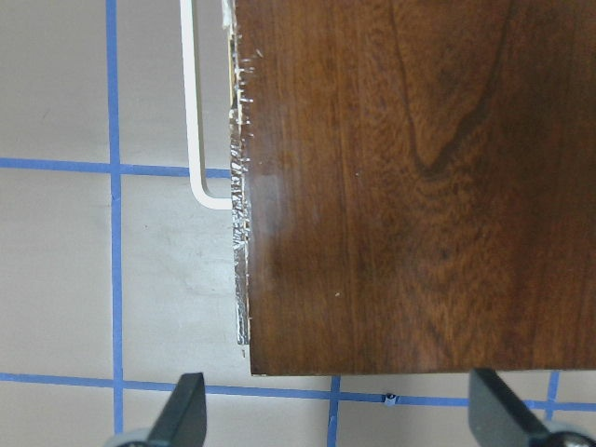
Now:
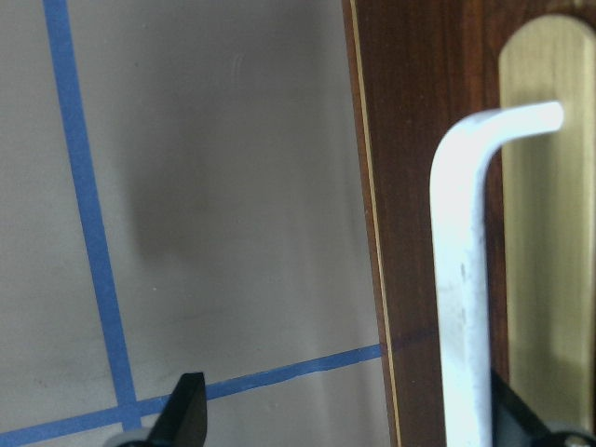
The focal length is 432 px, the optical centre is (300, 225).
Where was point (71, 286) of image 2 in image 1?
[97, 88]
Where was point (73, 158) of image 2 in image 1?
[108, 19]
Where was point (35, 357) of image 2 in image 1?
[75, 123]
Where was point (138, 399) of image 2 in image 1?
[121, 162]
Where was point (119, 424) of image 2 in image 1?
[109, 174]
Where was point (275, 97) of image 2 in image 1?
out of view
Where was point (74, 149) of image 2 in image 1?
[110, 14]
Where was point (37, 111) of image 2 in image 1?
out of view
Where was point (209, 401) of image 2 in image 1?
[159, 177]
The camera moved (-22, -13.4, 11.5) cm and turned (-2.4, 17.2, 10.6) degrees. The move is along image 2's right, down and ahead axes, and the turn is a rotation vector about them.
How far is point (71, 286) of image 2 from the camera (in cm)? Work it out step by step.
Match in image 1: (97, 88)
Lens distortion: small
Without the rotation = (97, 88) rotated by (2.4, -17.2, -10.6) degrees = (-131, 96)
Disparity in x = -131 - 71 = -202 px
Pixels from centre = -131 - 300 = -431 px
Depth = (focal length * move right - pixels from centre * move ahead) / disparity = (432 * (-22) - (-431) * 11.5) / (-202) = (-9504 - (-4956.5)) / (-202) = -4547.5 / (-202) = 22.5 cm
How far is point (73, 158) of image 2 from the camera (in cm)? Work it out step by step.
Match in image 1: (108, 19)
Lens distortion: small
Without the rotation = (108, 19) rotated by (2.4, -17.2, -10.6) degrees = (-135, 8)
Disparity in x = -135 - 73 = -208 px
Pixels from centre = -135 - 300 = -435 px
Depth = (focal length * move right - pixels from centre * move ahead) / disparity = (432 * (-22) - (-435) * 11.5) / (-208) = (-9504 - (-5002.5)) / (-208) = -4501.5 / (-208) = 21.6 cm
